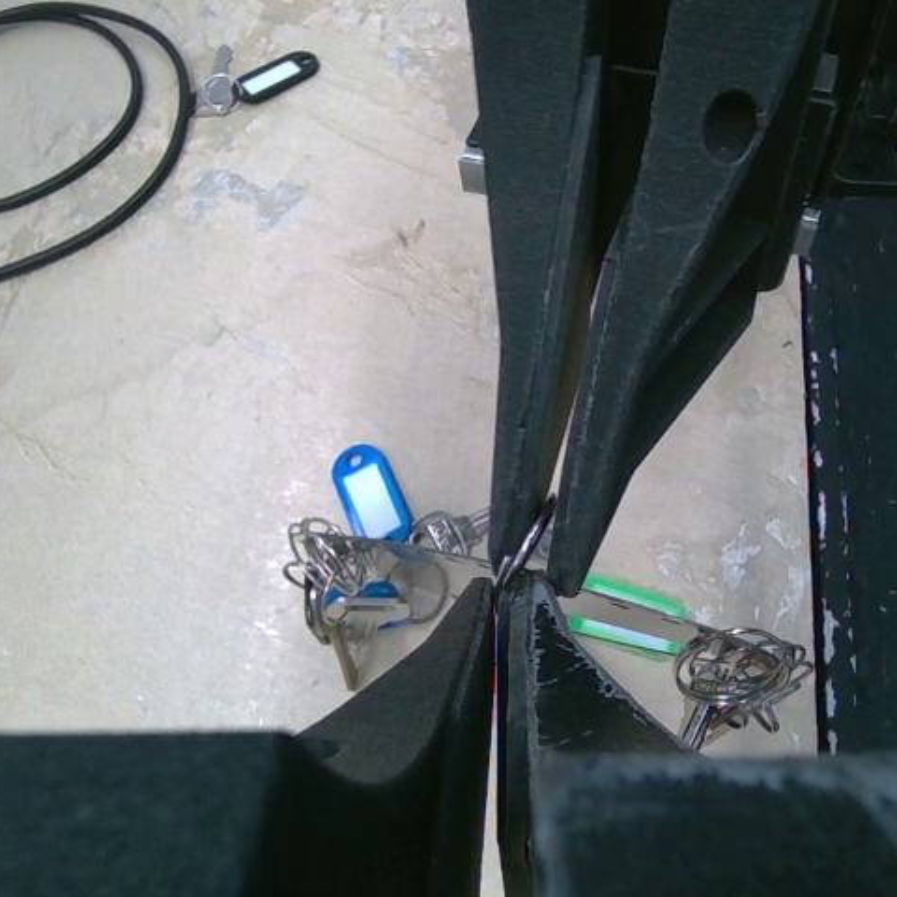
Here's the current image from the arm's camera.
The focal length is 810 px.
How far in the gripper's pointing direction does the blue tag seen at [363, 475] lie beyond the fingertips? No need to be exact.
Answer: 12cm along the approach axis.
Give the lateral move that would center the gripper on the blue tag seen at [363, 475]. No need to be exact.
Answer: Approximately 7cm left.
